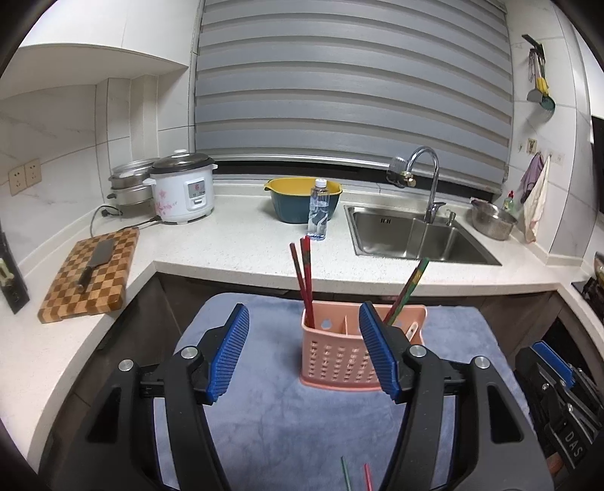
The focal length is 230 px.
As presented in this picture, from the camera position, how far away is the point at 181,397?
0.052 m

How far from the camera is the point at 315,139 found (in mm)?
950

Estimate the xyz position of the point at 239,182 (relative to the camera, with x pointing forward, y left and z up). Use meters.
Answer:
(1.042, 0.295, 0.297)

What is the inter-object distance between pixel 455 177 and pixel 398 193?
347mm

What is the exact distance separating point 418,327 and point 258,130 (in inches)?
38.45

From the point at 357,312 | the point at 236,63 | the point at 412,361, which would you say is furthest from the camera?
the point at 236,63

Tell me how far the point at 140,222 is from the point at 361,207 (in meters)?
0.932

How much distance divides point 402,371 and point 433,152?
3.000 ft

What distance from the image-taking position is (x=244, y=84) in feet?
2.740

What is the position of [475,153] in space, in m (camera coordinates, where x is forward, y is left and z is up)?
(0.881, -0.887, 0.468)

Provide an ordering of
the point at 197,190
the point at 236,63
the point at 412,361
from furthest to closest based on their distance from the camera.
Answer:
1. the point at 236,63
2. the point at 197,190
3. the point at 412,361

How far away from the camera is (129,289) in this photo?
1.464ft

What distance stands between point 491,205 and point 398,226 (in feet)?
1.879

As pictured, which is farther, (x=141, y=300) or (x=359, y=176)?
(x=359, y=176)

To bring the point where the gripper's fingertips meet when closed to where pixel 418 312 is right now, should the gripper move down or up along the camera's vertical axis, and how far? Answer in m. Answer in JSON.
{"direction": "down", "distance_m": 0.068}

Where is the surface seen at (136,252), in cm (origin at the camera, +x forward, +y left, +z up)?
(57.2, 50.4, -2.2)

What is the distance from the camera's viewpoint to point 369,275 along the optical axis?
547mm

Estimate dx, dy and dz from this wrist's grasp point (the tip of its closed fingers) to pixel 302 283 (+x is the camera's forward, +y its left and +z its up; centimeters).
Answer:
(17.9, 0.0, -1.7)

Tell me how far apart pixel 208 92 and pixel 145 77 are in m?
0.350

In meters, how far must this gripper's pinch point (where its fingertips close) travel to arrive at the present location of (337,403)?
0.288

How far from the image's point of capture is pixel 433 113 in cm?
82.5

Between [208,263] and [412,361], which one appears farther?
[208,263]

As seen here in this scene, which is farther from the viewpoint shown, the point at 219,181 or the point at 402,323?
the point at 219,181

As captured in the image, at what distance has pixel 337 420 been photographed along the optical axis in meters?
0.280

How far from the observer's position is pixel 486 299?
550mm

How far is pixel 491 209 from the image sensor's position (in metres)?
0.885

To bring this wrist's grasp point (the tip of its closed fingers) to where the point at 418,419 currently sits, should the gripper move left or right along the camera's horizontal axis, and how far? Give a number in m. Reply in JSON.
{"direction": "right", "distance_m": 0.031}
